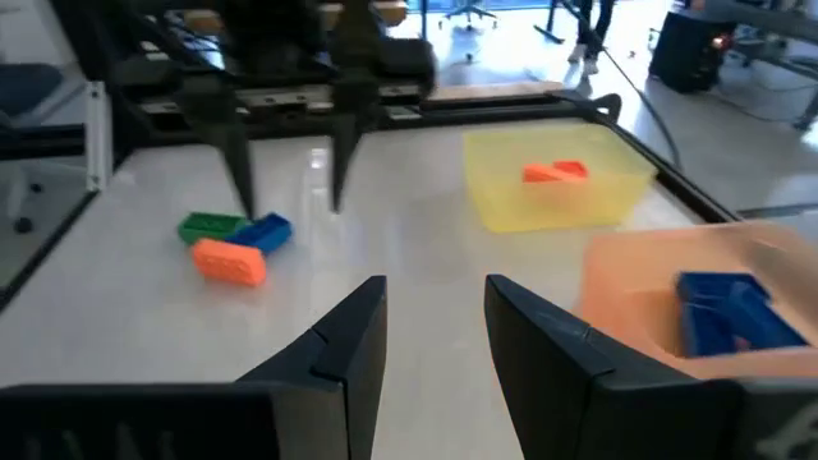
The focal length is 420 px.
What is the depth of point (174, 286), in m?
0.40
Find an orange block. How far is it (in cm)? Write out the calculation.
Pixel: (228, 262)
Edge pixels: (192, 254), (265, 269)
Span in pixels = √((265 - 192)² + (269 - 254)²) = 75 px
True span ≈ 7.0 cm
Distance = focal length × true span / span in pixels = 420 × 7.0 / 75 = 39.2 cm
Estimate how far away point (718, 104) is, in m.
2.83
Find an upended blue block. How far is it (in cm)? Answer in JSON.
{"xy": [269, 231], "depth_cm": 42.6}
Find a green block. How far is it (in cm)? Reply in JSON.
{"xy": [202, 225], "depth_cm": 43.6}
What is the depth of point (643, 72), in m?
3.30
